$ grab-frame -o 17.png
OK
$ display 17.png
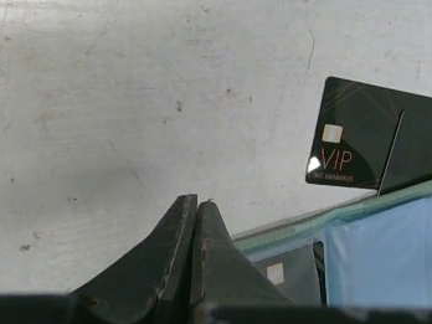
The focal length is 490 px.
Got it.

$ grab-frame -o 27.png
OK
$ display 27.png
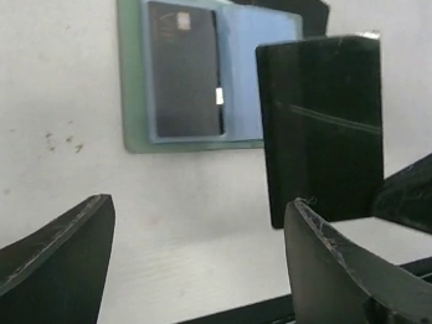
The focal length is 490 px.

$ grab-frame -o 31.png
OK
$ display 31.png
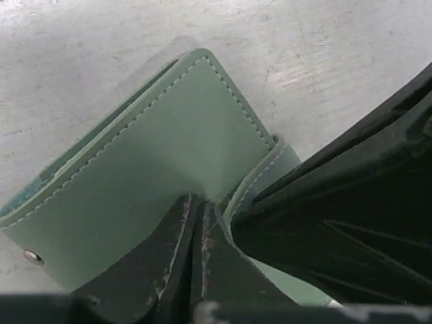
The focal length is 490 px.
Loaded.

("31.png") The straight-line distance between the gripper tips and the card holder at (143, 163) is 2.2 centimeters.
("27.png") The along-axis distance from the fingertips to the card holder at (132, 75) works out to 14.3 centimeters.
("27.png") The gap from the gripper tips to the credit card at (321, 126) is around 8.3 centimeters.
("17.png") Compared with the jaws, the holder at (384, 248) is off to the right.
